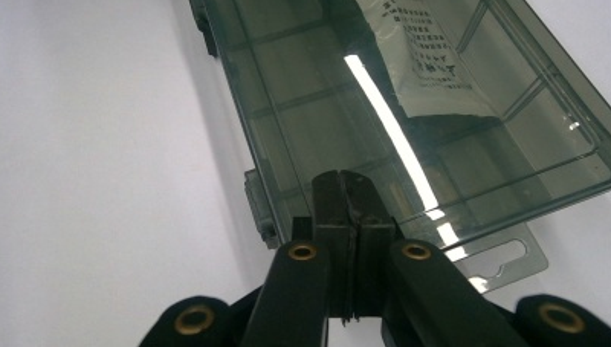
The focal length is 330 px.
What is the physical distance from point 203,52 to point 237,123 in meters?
0.053

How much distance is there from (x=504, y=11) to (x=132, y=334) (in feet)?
0.725

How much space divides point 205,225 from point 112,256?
0.045m

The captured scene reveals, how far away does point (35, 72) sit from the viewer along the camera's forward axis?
7.60 inches

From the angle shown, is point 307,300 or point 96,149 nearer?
point 307,300

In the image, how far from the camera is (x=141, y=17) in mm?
209

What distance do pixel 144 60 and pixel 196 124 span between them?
5.7 centimetres

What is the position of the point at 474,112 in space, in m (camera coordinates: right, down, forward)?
(0.081, -0.029, 0.159)

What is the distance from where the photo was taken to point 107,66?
0.637 feet

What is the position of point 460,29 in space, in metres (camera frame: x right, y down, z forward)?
(0.088, -0.081, 0.186)

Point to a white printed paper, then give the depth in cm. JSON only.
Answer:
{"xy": [422, 63], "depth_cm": 16.3}

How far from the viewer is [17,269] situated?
0.154 meters

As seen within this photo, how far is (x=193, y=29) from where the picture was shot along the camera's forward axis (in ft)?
0.670

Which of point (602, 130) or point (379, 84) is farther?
point (379, 84)

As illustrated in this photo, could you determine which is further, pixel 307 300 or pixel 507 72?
pixel 507 72

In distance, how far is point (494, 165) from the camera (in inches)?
6.50

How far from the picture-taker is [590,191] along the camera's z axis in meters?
0.115

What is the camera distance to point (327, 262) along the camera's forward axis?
2.66 inches
